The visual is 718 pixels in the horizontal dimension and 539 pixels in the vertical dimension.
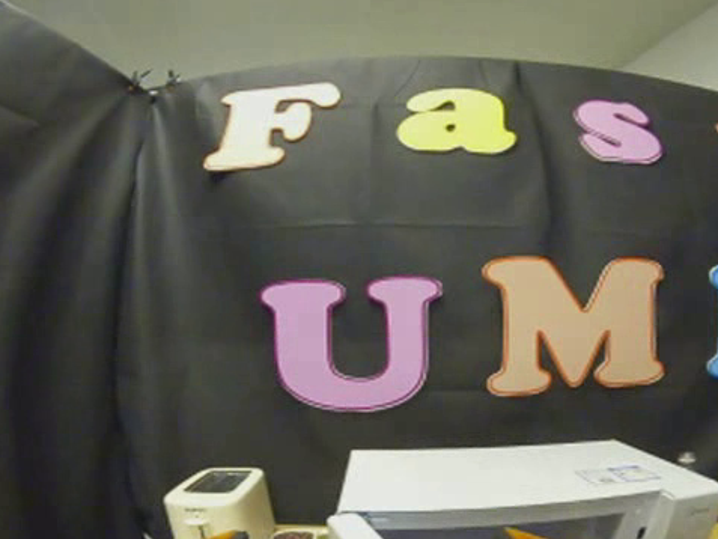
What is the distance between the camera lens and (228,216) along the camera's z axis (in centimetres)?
73.6

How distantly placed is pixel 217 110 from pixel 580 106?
0.606 m

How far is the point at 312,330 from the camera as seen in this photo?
0.690m

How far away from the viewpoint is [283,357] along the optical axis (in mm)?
684

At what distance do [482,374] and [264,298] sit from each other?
13.48 inches

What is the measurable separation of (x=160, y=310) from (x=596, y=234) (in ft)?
2.264

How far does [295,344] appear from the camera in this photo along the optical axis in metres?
0.687

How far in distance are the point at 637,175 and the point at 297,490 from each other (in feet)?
2.577

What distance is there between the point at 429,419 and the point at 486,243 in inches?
11.99

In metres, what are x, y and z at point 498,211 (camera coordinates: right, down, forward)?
(0.208, -0.105, 0.702)

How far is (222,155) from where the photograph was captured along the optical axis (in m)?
0.756

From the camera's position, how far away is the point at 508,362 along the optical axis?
64.7 cm

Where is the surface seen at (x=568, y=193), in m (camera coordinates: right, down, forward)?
(0.317, -0.145, 0.688)

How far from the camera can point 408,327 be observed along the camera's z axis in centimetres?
67.8

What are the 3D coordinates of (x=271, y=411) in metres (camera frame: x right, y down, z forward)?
(-0.132, 0.236, 0.674)

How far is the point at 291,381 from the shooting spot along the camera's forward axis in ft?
2.218

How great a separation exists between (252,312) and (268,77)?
0.469m

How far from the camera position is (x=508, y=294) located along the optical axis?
66.6cm
